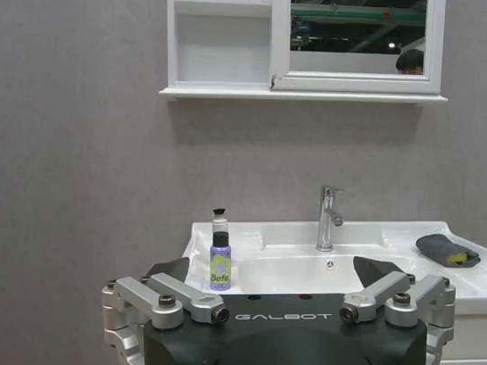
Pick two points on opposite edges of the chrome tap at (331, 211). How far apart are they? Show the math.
Real span ≈ 19.4 cm
Edge pixels: (328, 250), (333, 186)
Span in the image = √((333 − 328)² + (250 − 186)²) = 64 px
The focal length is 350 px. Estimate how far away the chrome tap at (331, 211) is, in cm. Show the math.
Depth = focal length × real span / span in the image = 350 × 19.4 / 64 = 106.1 cm
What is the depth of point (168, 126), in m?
1.04
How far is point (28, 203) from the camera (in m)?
1.04
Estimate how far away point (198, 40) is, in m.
1.02
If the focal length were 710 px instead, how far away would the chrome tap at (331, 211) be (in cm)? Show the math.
Depth = focal length × real span / span in the image = 710 × 19.4 / 64 = 215.2 cm
